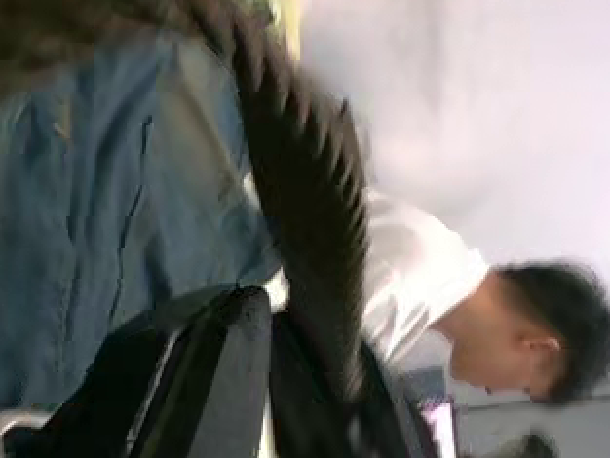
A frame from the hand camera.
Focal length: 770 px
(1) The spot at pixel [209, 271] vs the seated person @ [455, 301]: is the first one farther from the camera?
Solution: Nope.
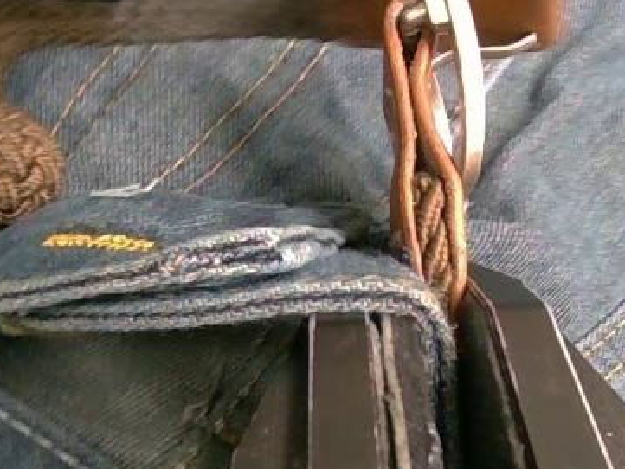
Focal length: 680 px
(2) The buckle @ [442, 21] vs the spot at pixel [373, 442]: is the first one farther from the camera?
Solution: Yep.
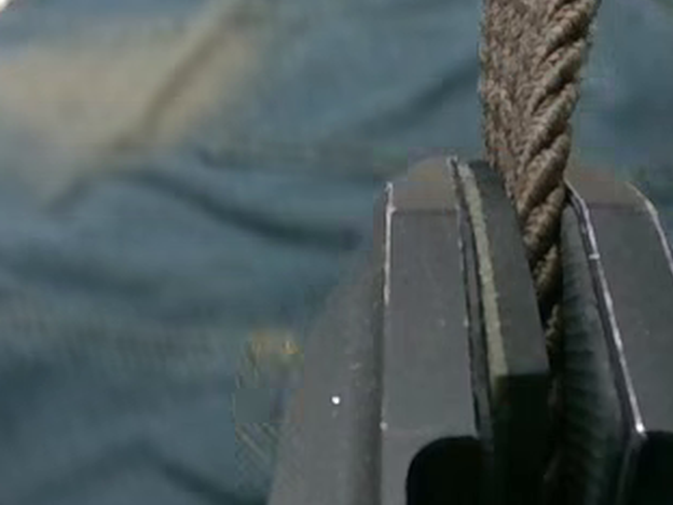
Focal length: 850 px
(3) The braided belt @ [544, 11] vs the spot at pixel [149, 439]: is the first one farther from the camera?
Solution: Nope.
